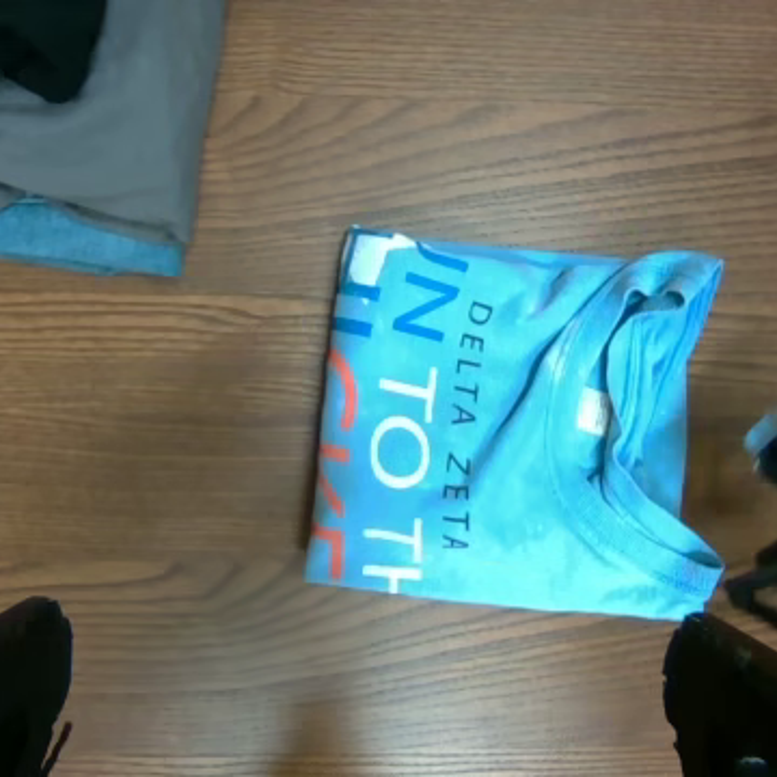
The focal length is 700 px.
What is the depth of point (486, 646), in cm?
43.9
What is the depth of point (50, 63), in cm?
32.5
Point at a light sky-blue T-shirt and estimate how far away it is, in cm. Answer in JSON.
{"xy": [503, 439], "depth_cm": 39.3}
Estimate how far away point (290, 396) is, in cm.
42.7
